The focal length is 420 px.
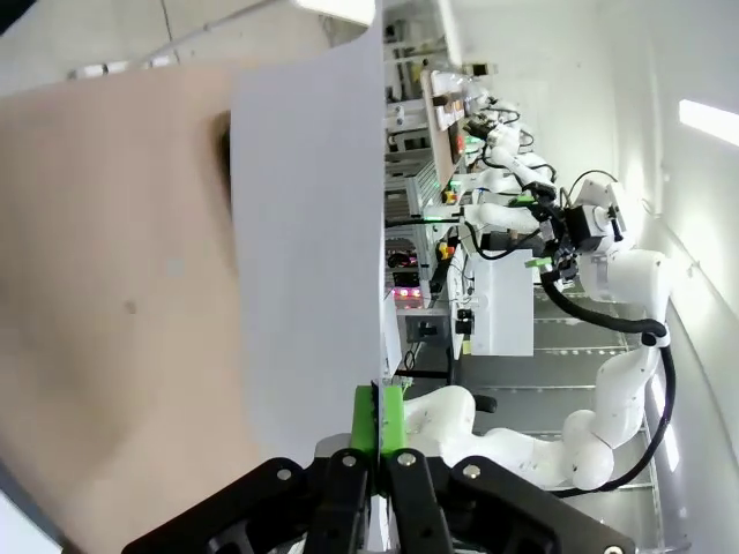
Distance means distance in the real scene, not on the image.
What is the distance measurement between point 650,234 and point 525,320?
87.79 inches

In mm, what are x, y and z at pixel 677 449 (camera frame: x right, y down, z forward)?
(2459, 1324, 2426)

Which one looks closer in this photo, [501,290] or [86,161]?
[86,161]

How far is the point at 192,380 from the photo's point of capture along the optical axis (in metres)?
0.463

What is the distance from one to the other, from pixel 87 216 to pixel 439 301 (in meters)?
2.508

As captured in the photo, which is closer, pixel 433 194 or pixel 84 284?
pixel 84 284

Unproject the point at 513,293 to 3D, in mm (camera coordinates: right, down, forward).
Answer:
(878, 74, 2359)

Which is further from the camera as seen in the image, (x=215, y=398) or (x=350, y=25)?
(x=350, y=25)

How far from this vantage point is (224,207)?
52.7cm

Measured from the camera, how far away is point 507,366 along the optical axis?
4.562 meters

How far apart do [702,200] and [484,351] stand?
201.1 centimetres

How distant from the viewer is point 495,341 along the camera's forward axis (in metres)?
2.427

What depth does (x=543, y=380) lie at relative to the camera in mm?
4276

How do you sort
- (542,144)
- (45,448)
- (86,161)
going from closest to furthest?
(45,448) < (86,161) < (542,144)

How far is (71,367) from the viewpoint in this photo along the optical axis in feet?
1.020

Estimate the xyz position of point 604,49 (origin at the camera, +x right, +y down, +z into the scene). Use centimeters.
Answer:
(279.6, -270.7, 375.6)

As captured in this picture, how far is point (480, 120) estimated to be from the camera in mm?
2190

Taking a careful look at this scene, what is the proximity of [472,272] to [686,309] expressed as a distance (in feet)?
6.318

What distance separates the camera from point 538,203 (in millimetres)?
572

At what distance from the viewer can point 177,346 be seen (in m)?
0.442

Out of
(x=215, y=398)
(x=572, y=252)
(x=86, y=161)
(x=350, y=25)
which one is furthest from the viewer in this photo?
(x=350, y=25)

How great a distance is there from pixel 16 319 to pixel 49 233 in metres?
0.081

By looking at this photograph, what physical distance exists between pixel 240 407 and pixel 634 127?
185.82 inches
